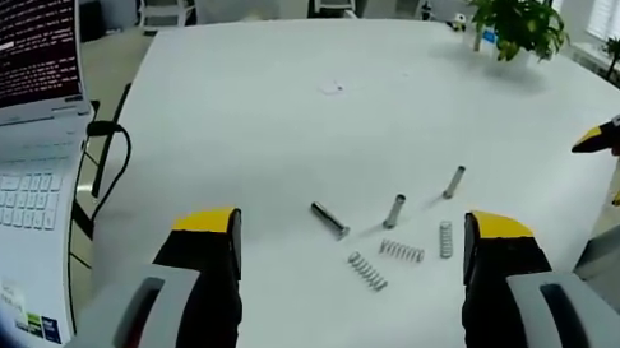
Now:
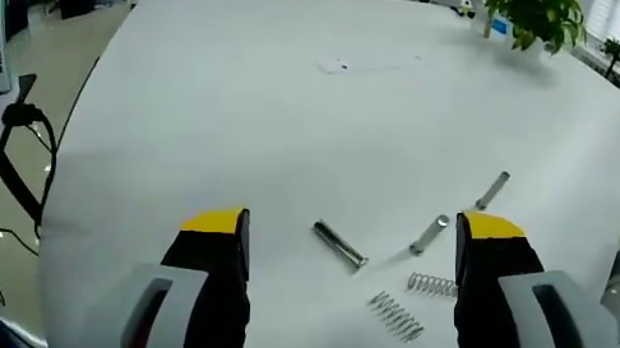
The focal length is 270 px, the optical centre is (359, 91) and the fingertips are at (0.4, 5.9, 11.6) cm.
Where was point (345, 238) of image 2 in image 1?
[334, 214]
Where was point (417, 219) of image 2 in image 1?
[389, 200]
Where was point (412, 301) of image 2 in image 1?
[382, 262]
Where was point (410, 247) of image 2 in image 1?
[383, 222]
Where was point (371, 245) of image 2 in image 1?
[354, 219]
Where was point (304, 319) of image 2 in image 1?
[300, 271]
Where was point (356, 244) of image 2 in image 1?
[342, 218]
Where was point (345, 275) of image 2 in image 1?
[332, 241]
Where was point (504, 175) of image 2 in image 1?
[461, 168]
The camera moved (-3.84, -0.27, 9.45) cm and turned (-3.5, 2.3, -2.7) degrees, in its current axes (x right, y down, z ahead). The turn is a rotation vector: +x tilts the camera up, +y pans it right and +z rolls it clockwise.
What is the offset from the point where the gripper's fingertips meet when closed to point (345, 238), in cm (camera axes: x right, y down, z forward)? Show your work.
Match in image 1: (334, 214)
Lens distortion: too large to triangulate
Estimated depth ≈ 22.3 cm
Right of the camera ≈ -1.2 cm
Down from the camera ≈ 13.6 cm
Offset = (right, down, depth) - fingertips = (-1.2, 13.6, 22.3) - (0.4, 5.9, 11.6) = (-1.6, 7.7, 10.7) cm
Would closing now pinch that exact spot? no
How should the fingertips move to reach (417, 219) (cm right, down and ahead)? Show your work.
Match in image 1: (389, 200)
Lens distortion: too large to triangulate
Estimated depth ≈ 25.6 cm
Right of the camera ≈ 6.2 cm
Down from the camera ≈ 13.5 cm
Offset = (right, down, depth) - fingertips = (6.2, 13.5, 25.6) - (0.4, 5.9, 11.6) = (5.8, 7.6, 14.0) cm
Would closing now pinch that exact spot? no
